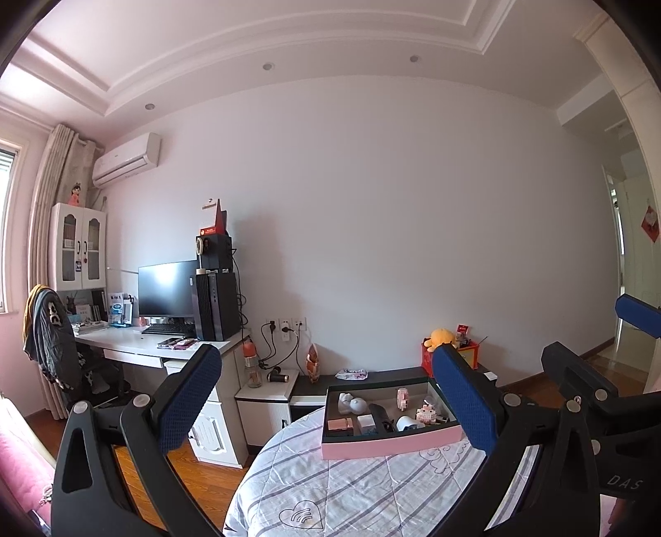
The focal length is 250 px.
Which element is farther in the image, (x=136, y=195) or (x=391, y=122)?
(x=136, y=195)

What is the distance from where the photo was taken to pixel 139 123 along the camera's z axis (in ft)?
5.44

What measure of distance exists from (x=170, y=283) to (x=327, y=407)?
141.1 cm

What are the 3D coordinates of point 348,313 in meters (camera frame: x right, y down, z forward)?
(0.148, 0.255, 1.561)

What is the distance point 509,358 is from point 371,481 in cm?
179.4

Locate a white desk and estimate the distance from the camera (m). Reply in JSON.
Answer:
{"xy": [136, 345], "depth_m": 1.120}

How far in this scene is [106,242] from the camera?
5.597 feet

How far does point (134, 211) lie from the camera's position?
1.69 metres

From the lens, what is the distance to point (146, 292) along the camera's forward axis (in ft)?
4.84

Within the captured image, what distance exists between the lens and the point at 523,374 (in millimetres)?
1474

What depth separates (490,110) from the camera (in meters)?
1.51

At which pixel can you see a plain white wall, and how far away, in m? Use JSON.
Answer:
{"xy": [393, 231], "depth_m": 1.553}

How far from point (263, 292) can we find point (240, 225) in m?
0.47

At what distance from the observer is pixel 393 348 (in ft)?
5.06

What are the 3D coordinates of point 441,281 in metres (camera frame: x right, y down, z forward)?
(0.760, 0.064, 1.530)

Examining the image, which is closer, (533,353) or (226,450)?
(226,450)

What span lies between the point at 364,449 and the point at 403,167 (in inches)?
63.88

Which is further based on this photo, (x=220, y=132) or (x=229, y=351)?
(x=220, y=132)

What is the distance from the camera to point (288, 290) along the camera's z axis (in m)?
1.58
